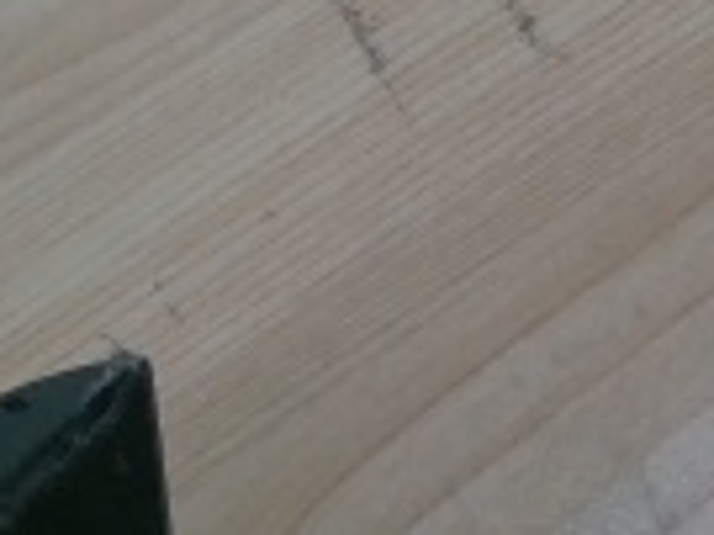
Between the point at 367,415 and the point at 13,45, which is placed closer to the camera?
the point at 367,415

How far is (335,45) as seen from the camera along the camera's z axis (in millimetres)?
176

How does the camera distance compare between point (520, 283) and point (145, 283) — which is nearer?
point (520, 283)

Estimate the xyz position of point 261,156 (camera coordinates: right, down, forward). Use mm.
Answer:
(-13, -16, 172)

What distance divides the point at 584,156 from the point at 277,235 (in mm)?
45

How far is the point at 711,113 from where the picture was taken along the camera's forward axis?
5.49 inches

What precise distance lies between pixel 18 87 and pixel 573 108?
101 mm

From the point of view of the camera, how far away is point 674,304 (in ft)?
0.426

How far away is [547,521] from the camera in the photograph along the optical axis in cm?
12.5

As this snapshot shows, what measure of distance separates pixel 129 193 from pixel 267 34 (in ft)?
0.105

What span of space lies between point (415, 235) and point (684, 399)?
45mm

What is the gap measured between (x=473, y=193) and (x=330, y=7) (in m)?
0.046

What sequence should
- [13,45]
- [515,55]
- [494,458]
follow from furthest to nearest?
[13,45] → [515,55] → [494,458]

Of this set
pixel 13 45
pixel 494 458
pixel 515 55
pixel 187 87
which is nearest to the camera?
pixel 494 458

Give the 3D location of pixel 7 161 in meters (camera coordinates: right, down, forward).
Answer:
(-0.055, -0.017, 0.198)

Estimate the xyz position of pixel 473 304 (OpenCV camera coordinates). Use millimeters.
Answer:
(15, 5, 143)

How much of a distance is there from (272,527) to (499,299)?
1.54 inches

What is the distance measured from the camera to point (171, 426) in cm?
15.7

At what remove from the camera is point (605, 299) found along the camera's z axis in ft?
0.441

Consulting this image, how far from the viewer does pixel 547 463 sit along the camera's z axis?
0.128 metres

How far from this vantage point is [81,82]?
19.9cm

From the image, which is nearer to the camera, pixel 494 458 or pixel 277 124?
pixel 494 458

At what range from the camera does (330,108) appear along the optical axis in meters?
0.171
